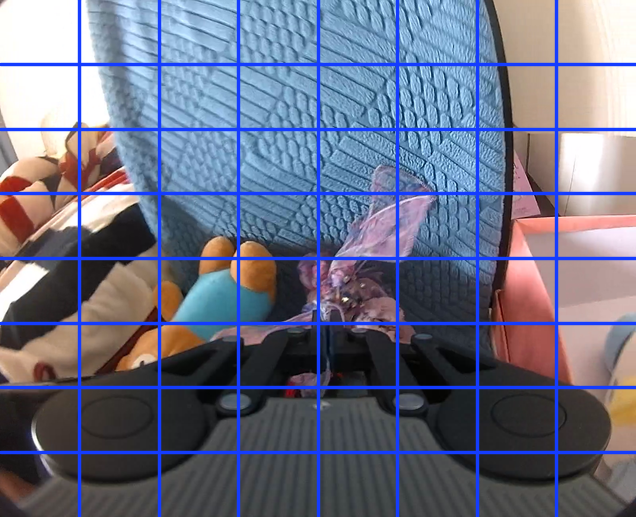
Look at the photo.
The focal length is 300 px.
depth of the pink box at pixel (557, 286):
0.21 m
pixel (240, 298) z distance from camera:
0.24 m
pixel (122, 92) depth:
0.20 m
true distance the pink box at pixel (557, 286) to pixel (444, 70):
0.21 m
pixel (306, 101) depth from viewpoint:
0.18 m
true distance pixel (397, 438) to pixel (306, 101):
0.19 m
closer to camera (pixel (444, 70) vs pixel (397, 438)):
Pixel (397, 438)
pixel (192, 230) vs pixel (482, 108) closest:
Pixel (482, 108)
